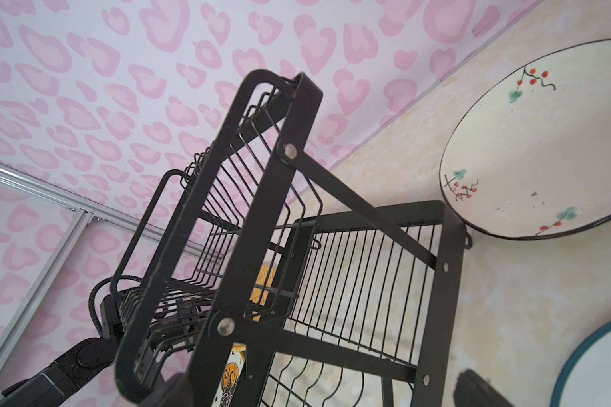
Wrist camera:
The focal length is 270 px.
Prompt: Which of the image's two halves, left or right, should you print if you want the sprig-painted cream plate at pixel (x=582, y=134) in the print?
Response: right

Prompt: If this photo were printed on thin paper and viewed from the back against a light, which side would the sprig-painted cream plate at pixel (x=582, y=134) be on, left or right?
Response: left

